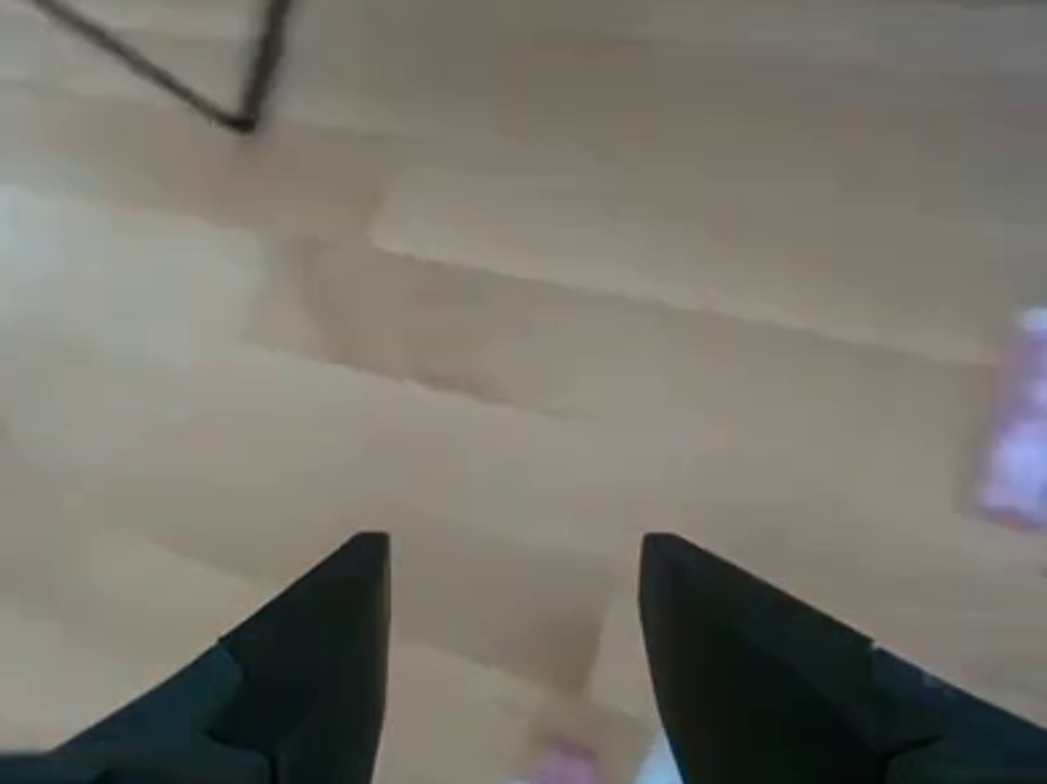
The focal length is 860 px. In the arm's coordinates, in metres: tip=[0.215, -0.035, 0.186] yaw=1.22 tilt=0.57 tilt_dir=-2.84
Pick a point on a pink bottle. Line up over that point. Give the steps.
Pink bottle: pixel (1042, 418)
Where the gripper would land: (689, 510)
Gap right in the image ≈ 0.104 m
Gap up in the image ≈ 0.028 m
Image right, in the arm's axes = (cos(yaw), sin(yaw)) = (cos(1.22), sin(1.22)) = (0.344, 0.939)
Image up, in the arm's axes = (-sin(yaw), cos(yaw)) = (-0.939, 0.344)
Move = gap right * image right + gap up * image up = 0.104 * (0.344, 0.939) + 0.028 * (-0.939, 0.344) = (0.009, 0.107) m
New position = tip + move = (0.215, -0.035) + (0.009, 0.107) = (0.224, 0.072) m
Distance to move = sqrt(0.009^2 + 0.107^2) = 0.107 m
Already lined up (within 0.02 m)? 0.107 >= 0.02, so no
